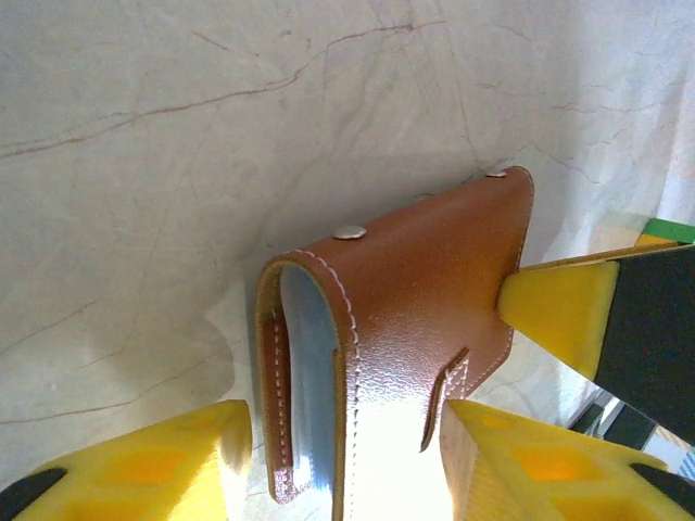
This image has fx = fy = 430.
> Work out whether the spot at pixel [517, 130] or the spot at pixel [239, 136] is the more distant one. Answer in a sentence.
I think the spot at pixel [517, 130].
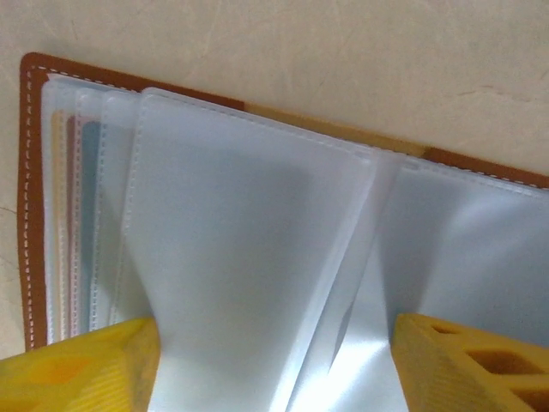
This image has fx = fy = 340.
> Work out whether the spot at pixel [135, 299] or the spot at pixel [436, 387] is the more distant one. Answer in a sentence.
I think the spot at pixel [135, 299].
